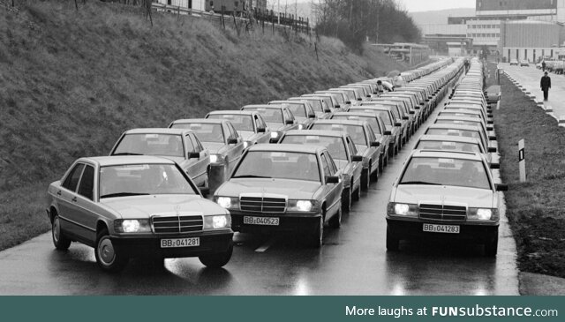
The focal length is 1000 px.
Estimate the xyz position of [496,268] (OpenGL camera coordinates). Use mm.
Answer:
(2792, -1405, -13047)

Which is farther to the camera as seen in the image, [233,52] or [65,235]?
[233,52]

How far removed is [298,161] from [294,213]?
178cm

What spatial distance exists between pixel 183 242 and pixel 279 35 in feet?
199

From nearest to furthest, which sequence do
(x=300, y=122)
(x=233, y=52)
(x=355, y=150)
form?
(x=355, y=150)
(x=300, y=122)
(x=233, y=52)

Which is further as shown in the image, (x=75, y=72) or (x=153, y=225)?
(x=75, y=72)

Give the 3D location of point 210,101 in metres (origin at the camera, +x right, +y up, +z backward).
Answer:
(-3.08, 2.53, -42.81)

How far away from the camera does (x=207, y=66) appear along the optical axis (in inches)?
1895

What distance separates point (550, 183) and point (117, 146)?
9715mm

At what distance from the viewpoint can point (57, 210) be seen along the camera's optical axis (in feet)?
44.5

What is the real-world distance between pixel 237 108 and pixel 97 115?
14.1m

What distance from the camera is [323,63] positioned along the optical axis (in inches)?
2980

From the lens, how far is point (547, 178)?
22938 mm

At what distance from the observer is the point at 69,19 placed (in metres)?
40.0

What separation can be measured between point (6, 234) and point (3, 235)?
180 millimetres

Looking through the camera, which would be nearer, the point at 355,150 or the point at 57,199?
the point at 57,199

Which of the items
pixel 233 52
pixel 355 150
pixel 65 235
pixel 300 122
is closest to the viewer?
pixel 65 235

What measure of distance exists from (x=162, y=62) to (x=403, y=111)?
1267 cm

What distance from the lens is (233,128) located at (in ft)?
75.4

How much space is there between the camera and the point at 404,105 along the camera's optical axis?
37.6 meters

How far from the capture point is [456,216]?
1358cm

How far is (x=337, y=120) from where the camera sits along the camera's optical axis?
23078 millimetres

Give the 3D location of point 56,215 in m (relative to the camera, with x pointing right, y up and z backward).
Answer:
(-3.07, -0.75, -13.62)
